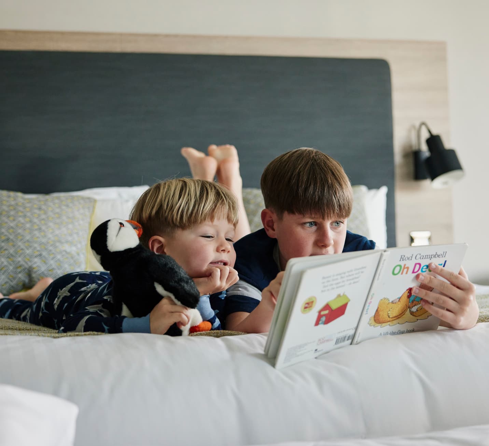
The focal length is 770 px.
Q1. What's the end-to-end length of the children's board book at pixel (353, 299)?
A1. I'd guess 0.30 m.

Q2. What's the depth to the white pillow at pixel (357, 220)?
A2. 1.98 m, roughly.

Q3. Tell me the distance between the white pillow at pixel (357, 220) and the children's board book at pixel (353, 299).
A3. 0.91 m or so.

